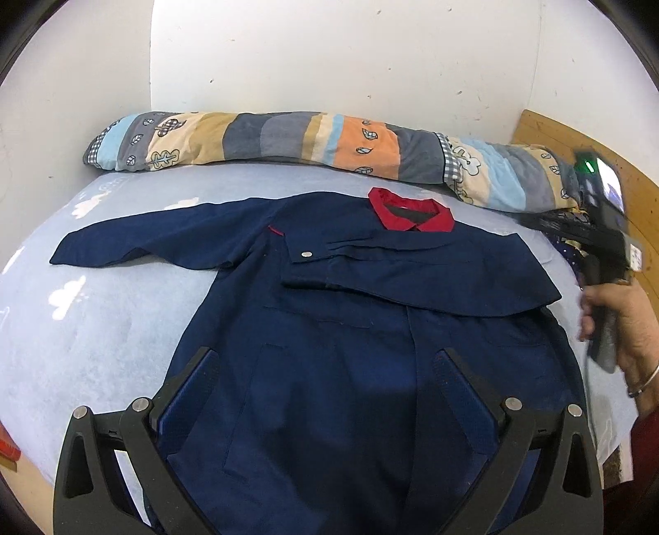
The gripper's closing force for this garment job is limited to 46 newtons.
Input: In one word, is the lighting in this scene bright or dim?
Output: Bright
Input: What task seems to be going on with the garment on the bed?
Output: Folding a navy jacket
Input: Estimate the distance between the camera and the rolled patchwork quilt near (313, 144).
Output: The depth is 23.4 inches.
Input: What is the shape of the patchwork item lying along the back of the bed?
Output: It is long and roughly tube-shaped.
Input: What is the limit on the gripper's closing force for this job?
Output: The closing force is limited to 46 newtons.
